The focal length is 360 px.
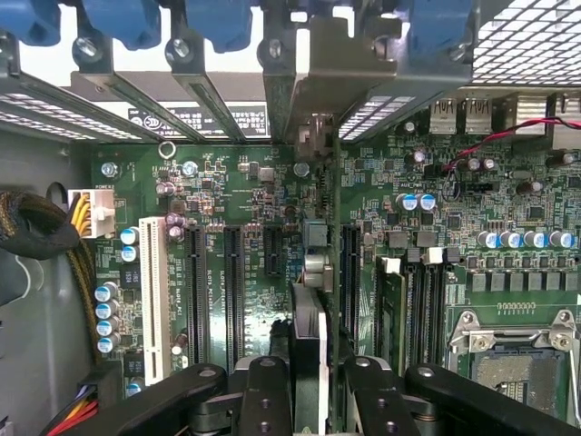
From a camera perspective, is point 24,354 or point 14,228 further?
point 24,354

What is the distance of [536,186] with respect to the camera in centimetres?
18.2

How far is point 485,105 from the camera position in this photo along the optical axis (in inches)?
6.77

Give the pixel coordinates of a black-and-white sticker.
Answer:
[200, 118]

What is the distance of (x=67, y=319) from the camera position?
0.18 meters

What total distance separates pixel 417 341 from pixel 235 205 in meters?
0.12

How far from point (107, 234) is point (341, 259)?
12.4 cm

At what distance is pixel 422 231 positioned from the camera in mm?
193

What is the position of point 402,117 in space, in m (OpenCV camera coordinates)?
(0.040, -0.037, 0.125)

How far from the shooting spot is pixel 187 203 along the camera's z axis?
18.8 centimetres

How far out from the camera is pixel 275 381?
0.09m

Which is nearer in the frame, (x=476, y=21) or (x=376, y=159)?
(x=476, y=21)

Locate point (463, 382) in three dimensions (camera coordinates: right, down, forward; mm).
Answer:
(46, 43, 94)

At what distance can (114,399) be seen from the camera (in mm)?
182

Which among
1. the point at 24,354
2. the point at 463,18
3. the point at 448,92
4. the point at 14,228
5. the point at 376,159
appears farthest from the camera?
the point at 376,159

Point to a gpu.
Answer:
(310,320)

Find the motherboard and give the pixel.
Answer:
(254, 191)

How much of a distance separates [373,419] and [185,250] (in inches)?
5.34

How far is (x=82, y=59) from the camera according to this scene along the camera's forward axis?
0.08m

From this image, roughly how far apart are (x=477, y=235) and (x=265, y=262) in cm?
11.7
